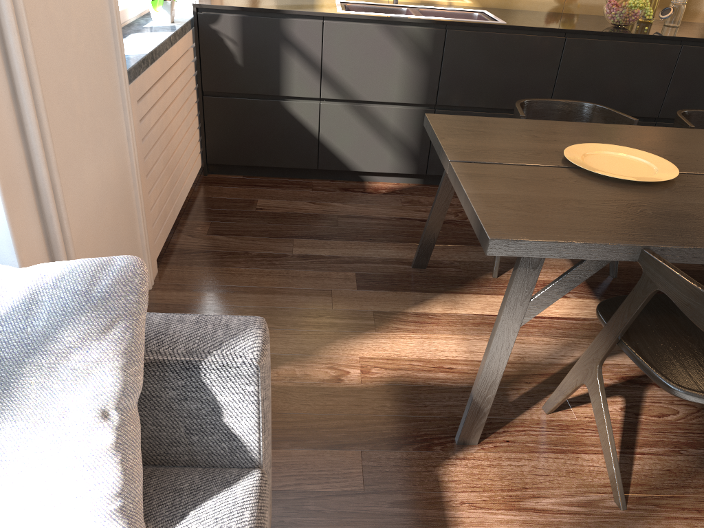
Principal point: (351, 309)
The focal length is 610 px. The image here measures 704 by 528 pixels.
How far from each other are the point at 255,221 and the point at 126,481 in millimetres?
2194

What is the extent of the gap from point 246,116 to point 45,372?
2676 millimetres

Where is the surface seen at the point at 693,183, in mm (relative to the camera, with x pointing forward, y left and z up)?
(1880, -1056, 389)

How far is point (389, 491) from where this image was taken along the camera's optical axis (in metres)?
1.65

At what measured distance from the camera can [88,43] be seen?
5.61 ft

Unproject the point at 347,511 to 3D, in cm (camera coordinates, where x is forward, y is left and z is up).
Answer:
(159, 1, -53)

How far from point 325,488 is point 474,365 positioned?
0.77 meters

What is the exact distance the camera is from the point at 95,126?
1.79 m

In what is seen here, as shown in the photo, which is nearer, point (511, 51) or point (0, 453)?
point (0, 453)

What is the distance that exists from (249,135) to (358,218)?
2.65 ft

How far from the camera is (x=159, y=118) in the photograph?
2.53m

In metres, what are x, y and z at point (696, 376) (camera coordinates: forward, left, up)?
(1.53, -0.87, -0.17)

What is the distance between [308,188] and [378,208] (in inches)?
17.7

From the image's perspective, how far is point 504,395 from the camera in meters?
2.02

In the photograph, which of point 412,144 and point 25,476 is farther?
point 412,144

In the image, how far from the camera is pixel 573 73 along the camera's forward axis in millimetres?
3250

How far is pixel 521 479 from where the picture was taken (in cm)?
172

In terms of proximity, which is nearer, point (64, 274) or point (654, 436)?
point (64, 274)

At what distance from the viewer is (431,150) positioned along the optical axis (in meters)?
3.45

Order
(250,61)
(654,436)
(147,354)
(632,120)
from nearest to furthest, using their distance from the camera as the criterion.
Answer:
1. (147,354)
2. (654,436)
3. (632,120)
4. (250,61)

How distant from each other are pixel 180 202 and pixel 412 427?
1.72 meters

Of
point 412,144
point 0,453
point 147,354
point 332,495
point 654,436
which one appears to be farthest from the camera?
point 412,144

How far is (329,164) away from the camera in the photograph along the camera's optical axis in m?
3.47
